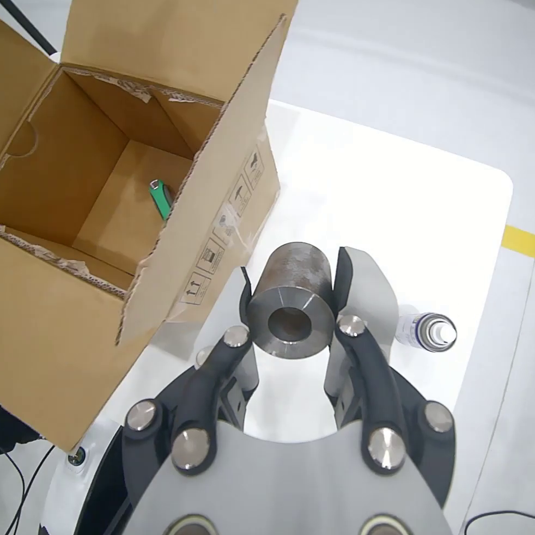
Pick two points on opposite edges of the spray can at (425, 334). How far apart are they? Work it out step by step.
True size ≈ 4.1 cm
Edges: (422, 348), (431, 313)
Size in pixels = √((431 − 422)² + (348 − 313)²) = 36 px
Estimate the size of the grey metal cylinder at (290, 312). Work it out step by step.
True size ≈ 5.2 cm
Edges: (283, 245), (296, 358)
Size in pixels = √((296 − 283)² + (358 − 245)²) = 114 px
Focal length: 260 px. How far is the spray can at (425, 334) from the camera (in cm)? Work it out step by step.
Distance = focal length × true size / size in pixels = 260 × 4.1 / 36 = 29.6 cm
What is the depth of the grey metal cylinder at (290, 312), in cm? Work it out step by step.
Distance = focal length × true size / size in pixels = 260 × 5.2 / 114 = 11.9 cm
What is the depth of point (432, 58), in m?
1.241
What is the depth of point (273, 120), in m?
0.465
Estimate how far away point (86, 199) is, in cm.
43.9
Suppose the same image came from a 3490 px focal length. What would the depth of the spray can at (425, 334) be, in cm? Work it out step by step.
Distance = focal length × true size / size in pixels = 3490 × 4.1 / 36 = 397.5 cm
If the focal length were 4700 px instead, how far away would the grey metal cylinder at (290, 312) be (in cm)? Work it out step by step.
Distance = focal length × true size / size in pixels = 4700 × 5.2 / 114 = 214.4 cm
